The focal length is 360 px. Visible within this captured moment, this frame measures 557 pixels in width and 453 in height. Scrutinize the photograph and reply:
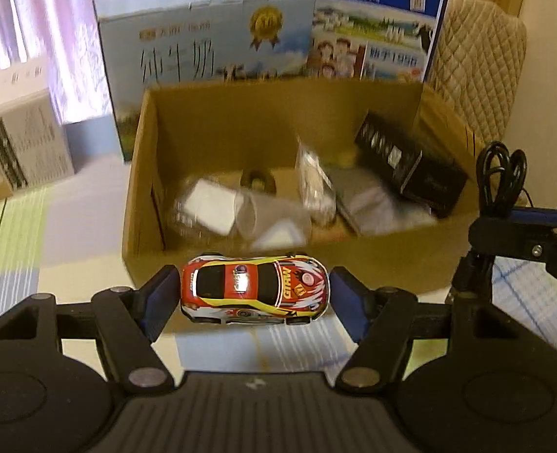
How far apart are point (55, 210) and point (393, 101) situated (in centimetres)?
43.4

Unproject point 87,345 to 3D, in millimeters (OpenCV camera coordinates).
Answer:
(-172, 114, 289)

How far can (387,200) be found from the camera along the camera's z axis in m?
0.365

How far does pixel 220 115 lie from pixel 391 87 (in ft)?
0.665

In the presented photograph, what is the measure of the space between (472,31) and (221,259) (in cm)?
73.6

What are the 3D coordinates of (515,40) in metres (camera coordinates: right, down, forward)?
(0.580, -0.419, 0.648)

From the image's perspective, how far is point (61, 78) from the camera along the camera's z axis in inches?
43.92

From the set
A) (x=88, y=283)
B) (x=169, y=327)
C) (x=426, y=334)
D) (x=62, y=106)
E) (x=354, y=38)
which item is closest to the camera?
(x=426, y=334)

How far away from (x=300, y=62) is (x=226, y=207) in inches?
9.51

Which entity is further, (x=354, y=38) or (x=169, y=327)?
(x=354, y=38)

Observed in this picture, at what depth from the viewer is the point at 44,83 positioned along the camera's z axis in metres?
0.331

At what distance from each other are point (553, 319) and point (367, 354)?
16.46 inches

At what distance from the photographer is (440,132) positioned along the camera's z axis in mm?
380

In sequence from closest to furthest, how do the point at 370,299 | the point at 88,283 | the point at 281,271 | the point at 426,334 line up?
the point at 426,334 → the point at 370,299 → the point at 281,271 → the point at 88,283

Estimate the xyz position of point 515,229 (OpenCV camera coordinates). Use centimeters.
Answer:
(11.7, 0.5, 15.3)

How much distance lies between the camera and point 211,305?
135mm

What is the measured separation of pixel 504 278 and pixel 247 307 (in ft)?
1.217

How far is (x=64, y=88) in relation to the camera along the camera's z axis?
3.772ft

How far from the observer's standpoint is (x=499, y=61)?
0.672 meters

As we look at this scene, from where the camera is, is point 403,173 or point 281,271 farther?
point 403,173

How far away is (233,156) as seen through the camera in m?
0.426

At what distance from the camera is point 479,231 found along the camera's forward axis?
164 millimetres

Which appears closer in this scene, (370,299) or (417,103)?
(370,299)
